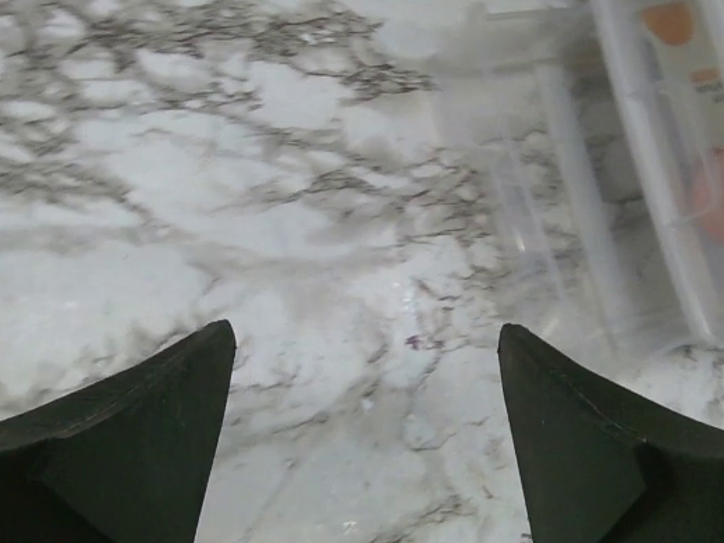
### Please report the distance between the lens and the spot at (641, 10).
33 cm

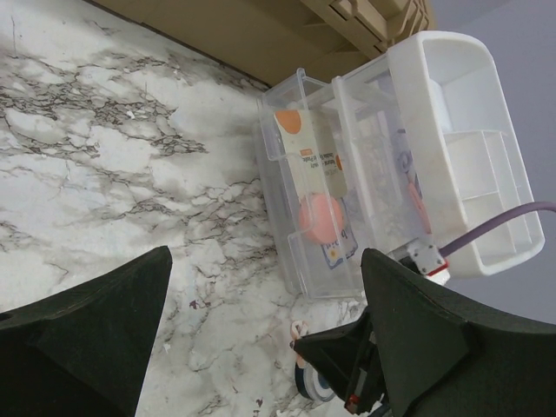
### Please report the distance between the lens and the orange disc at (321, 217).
38 cm

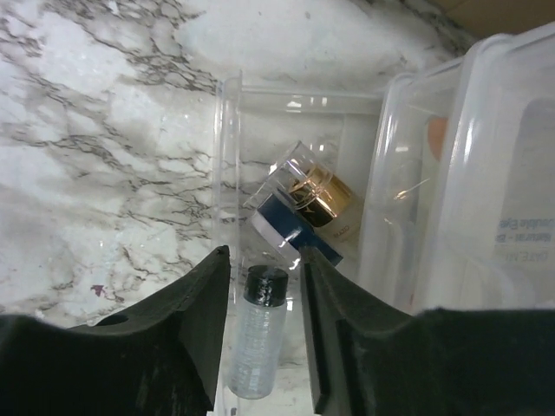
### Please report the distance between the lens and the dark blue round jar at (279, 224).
20 cm

